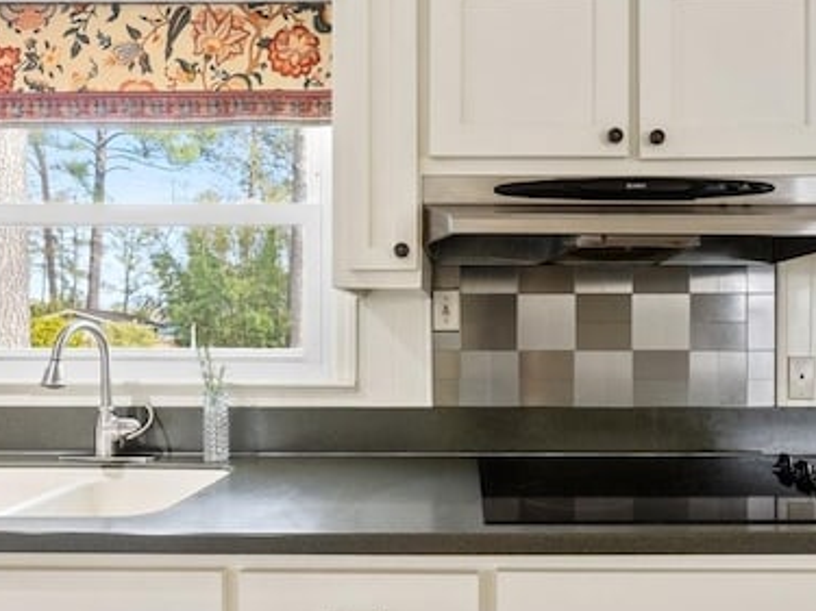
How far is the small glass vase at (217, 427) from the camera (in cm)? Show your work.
Endpoints: (215, 391), (215, 464)
Real size ≈ 17.0 cm
Apparent size = 464 − 391 = 73 px
Focal length ≈ 760 px
Distance from the camera = focal length × real size / apparent size = 760 × 17.0 / 73 = 177.0 cm
